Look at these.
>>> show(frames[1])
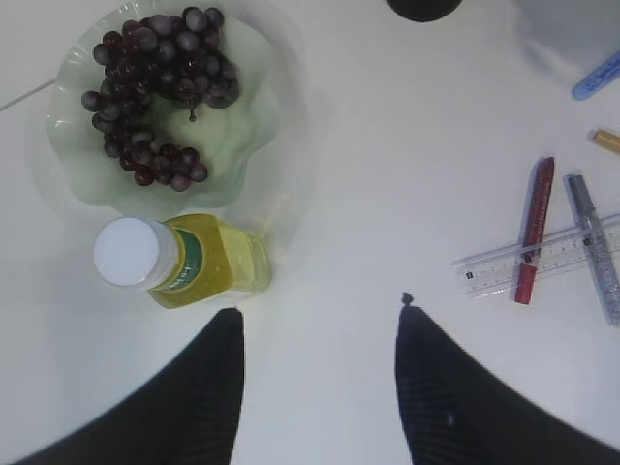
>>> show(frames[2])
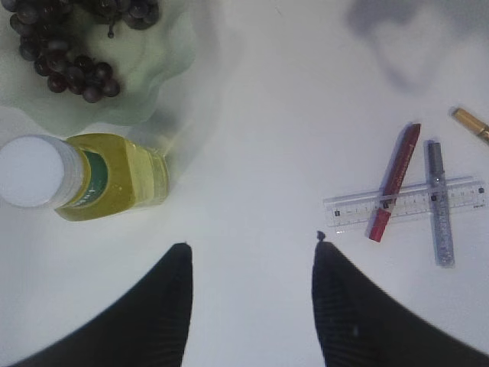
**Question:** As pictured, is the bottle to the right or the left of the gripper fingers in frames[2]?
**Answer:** Left

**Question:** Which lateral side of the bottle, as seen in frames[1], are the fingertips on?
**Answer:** Right

